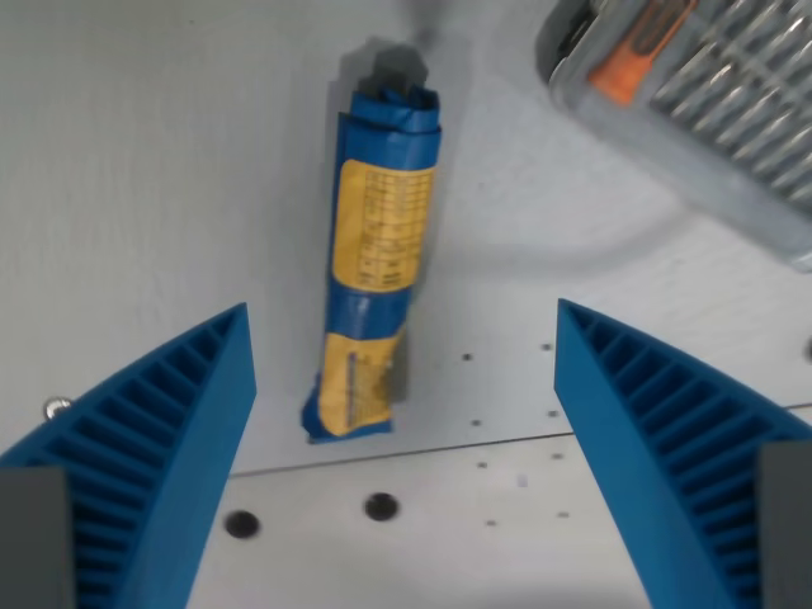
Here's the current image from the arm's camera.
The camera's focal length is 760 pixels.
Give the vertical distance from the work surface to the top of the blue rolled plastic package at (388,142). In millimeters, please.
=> Approx. 35 millimetres.
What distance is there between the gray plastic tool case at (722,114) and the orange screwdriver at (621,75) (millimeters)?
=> Approx. 43 millimetres.
